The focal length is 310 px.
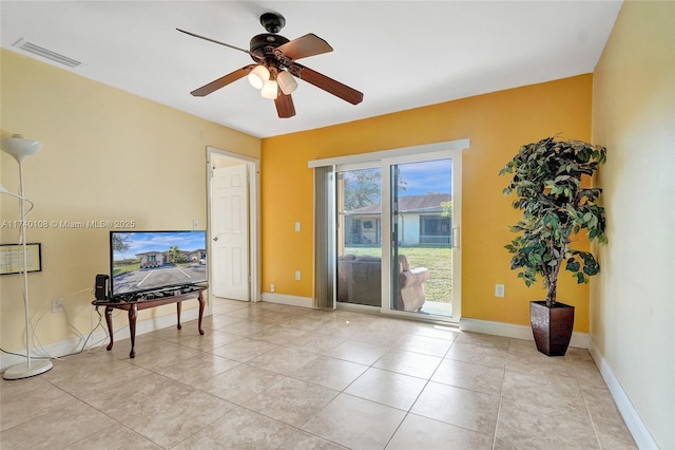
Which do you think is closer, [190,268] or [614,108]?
[614,108]

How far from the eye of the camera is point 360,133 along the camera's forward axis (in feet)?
13.5

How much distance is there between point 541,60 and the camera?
8.65 ft

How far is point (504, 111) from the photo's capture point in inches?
126

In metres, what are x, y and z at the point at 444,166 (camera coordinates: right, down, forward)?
(1.24, -0.68, 3.59)

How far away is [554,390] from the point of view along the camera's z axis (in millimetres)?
2125

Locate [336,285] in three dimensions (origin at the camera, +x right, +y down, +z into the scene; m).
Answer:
(-0.01, 0.86, 4.39)

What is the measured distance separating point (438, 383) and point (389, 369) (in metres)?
0.39

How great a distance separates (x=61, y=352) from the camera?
9.02 feet

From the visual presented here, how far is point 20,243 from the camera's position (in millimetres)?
2535

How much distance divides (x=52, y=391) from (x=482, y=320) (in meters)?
3.72

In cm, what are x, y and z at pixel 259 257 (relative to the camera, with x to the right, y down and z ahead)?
(-122, 51, 489)

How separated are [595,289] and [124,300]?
4.13 m

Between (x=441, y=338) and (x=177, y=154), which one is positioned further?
(x=177, y=154)

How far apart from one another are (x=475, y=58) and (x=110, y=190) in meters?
3.65

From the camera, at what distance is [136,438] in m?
1.66

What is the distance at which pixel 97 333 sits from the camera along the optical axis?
300 cm

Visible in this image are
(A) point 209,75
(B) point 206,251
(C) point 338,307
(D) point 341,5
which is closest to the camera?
(D) point 341,5

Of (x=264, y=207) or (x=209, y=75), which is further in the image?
(x=264, y=207)

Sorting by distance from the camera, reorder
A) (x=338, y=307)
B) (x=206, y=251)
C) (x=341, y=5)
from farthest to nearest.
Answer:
(x=338, y=307), (x=206, y=251), (x=341, y=5)

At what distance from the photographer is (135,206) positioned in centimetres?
333

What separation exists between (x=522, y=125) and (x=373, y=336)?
8.64ft

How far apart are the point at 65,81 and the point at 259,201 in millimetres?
2607
